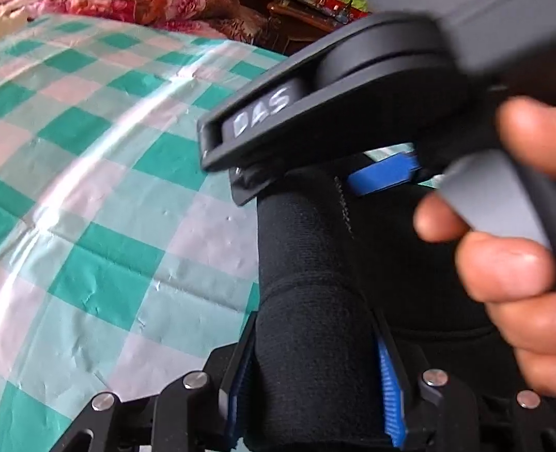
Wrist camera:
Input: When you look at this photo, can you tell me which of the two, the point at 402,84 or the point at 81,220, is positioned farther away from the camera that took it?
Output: the point at 81,220
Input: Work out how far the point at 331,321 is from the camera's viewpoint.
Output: 10 cm
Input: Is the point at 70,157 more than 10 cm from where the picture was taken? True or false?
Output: true
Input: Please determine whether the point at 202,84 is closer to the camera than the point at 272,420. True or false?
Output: false
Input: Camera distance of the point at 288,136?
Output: 9 cm
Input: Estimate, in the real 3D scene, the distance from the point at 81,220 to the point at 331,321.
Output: 17 cm
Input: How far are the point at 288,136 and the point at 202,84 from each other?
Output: 28 cm
